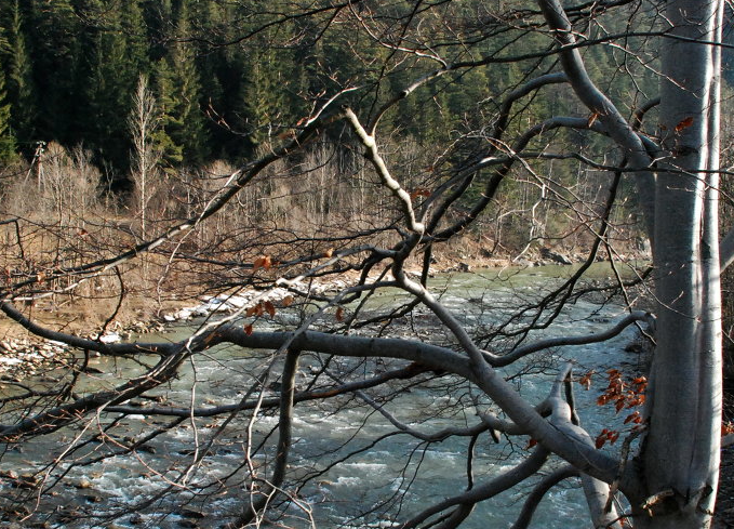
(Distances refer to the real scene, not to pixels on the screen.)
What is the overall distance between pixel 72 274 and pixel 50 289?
0.10 metres

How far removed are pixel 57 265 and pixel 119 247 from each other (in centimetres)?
36

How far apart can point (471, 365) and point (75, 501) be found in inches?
291

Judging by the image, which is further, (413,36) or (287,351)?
(413,36)

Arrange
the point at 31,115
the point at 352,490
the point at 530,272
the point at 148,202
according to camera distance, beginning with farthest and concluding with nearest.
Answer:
the point at 31,115 → the point at 530,272 → the point at 352,490 → the point at 148,202

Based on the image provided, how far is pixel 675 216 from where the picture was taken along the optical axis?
303 cm

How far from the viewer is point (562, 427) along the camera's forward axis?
3.52 m

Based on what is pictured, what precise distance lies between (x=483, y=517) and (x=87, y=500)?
4562mm

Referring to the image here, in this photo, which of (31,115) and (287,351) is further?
(31,115)

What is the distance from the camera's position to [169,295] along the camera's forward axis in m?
3.18

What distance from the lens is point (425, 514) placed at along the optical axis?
12.8ft

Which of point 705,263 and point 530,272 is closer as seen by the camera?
point 705,263

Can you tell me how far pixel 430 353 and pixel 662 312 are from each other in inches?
36.7

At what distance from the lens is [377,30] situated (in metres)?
4.07

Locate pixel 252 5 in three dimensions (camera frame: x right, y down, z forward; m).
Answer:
(-0.68, -1.54, 5.00)

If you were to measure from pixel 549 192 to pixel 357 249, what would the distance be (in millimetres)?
776

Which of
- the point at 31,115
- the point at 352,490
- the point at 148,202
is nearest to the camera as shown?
the point at 148,202

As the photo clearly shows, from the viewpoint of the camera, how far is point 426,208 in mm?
3619

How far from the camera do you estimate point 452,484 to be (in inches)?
380

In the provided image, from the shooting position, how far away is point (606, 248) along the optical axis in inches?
134

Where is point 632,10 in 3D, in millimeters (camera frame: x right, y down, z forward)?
(1747, -1659, 5380)

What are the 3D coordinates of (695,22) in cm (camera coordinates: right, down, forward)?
(121, -89, 300)

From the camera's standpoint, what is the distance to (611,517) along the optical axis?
127 inches
